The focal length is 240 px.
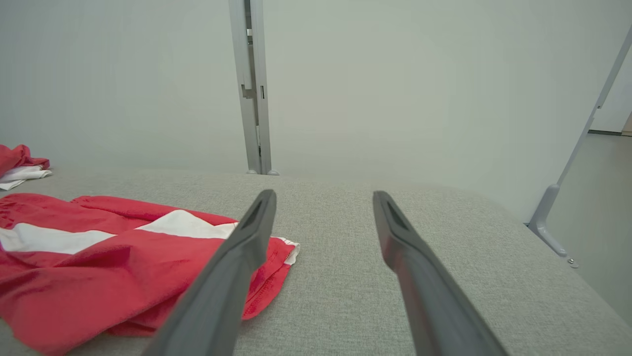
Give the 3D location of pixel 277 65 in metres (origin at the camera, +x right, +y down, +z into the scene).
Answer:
(-0.104, -0.304, 0.658)

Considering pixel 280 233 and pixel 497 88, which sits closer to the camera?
pixel 280 233

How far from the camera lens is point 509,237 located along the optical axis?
0.34 metres

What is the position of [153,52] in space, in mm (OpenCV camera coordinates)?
(-442, -342, 651)

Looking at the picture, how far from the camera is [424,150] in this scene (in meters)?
0.74

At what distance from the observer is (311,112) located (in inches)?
27.92

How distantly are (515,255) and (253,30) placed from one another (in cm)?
71.2

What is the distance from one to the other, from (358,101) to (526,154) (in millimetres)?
544

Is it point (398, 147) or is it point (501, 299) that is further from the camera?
point (398, 147)

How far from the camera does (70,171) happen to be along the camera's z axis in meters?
0.48

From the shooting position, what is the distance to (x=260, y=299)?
0.735ft

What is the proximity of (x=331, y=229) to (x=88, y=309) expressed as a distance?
247 mm

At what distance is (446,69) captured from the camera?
64.2cm

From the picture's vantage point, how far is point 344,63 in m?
0.65

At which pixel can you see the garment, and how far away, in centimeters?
(74, 266), 21.0 centimeters

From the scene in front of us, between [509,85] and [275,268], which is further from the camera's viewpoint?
[509,85]

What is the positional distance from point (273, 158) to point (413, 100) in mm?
448

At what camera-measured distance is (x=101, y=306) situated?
0.18 metres
